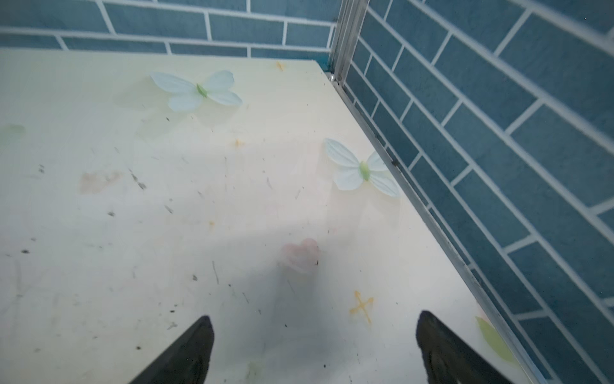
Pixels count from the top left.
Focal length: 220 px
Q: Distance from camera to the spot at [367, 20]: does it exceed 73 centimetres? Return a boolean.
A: False
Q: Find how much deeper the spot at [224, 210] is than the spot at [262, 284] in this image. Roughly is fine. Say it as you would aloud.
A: Three centimetres
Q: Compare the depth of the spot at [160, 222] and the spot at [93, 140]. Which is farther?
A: The spot at [93, 140]
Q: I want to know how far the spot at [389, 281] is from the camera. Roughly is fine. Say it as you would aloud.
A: Twenty-one centimetres
